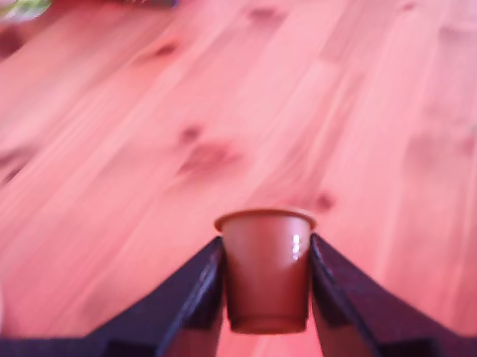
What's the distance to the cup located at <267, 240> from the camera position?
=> around 11.3 cm
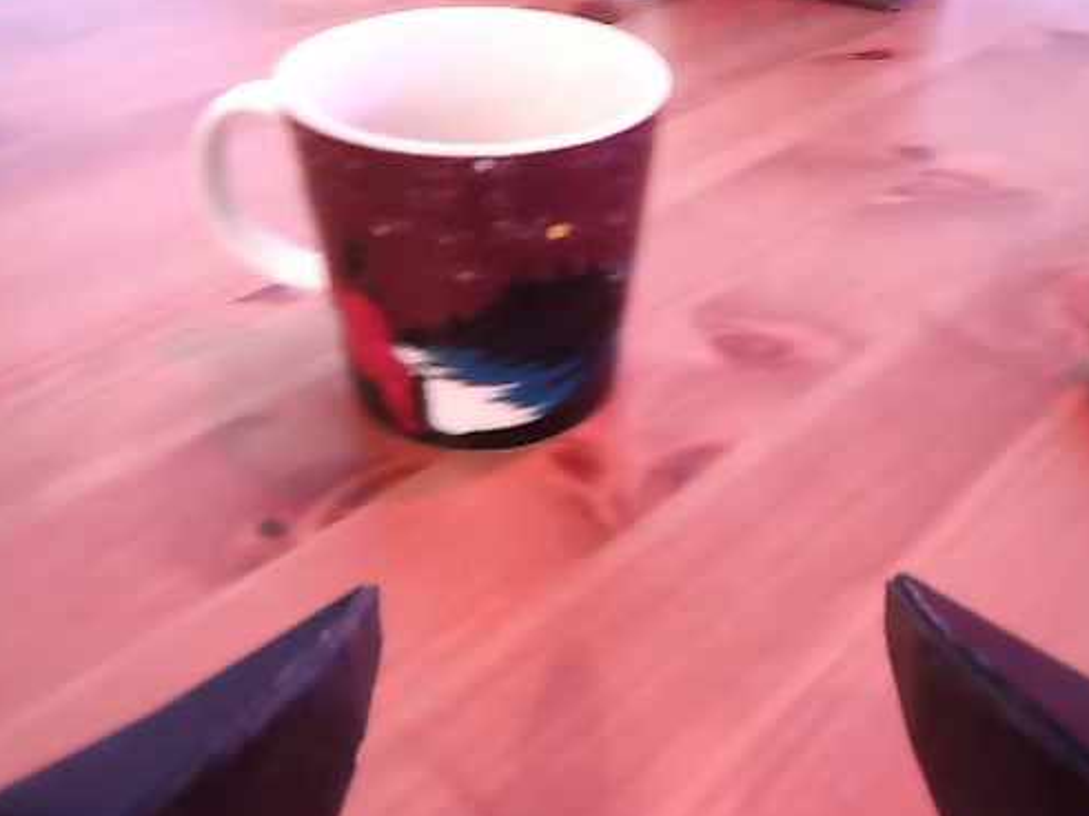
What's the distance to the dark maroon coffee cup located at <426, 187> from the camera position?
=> around 18.4 cm
